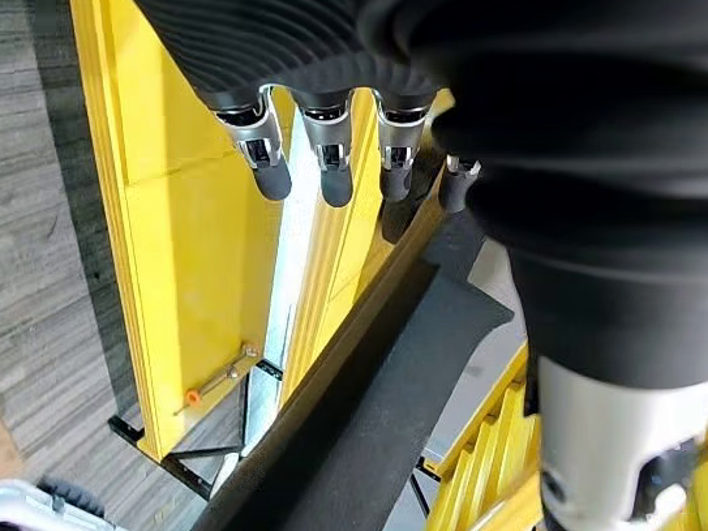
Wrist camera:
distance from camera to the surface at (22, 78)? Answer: ~0.536 m
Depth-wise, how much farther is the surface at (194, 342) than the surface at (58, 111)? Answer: ~0.221 m
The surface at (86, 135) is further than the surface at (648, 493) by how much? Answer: ~0.562 m
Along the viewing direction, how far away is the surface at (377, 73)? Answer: ~0.089 m
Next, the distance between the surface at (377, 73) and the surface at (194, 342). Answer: ~0.809 m
